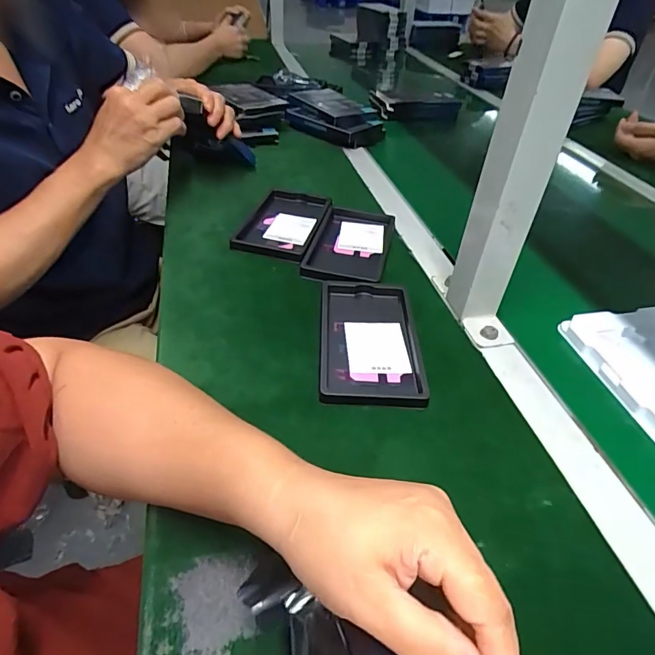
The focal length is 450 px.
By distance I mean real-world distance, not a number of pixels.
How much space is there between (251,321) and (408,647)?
32.1cm

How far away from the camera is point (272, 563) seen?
276mm

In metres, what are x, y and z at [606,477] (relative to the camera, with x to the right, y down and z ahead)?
(0.211, 0.114, 0.341)

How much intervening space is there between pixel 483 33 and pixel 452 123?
2.227ft

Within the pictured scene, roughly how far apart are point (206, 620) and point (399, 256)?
1.424ft

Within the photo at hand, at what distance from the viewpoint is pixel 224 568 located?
27.3 centimetres

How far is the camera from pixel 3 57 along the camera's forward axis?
0.570 metres

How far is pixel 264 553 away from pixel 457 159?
1016 mm

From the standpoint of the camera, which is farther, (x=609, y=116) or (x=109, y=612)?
(x=609, y=116)

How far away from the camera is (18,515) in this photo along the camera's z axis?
27.7 centimetres

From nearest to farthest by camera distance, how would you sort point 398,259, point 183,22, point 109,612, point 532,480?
point 532,480 < point 109,612 < point 398,259 < point 183,22

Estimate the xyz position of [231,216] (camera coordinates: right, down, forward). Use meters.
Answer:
(-0.129, -0.150, 0.605)

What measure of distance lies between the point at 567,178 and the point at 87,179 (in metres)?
0.873

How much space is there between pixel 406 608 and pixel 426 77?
1.664m

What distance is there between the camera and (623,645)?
0.256 m

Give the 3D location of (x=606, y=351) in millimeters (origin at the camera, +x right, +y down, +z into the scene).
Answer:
(278, 24, 448)

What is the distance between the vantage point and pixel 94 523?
1029 mm

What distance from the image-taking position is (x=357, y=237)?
0.587 meters

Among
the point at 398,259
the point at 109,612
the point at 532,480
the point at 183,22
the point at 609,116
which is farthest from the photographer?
the point at 183,22

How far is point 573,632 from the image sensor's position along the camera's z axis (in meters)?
0.261

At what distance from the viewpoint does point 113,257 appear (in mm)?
734

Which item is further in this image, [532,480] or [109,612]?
[109,612]
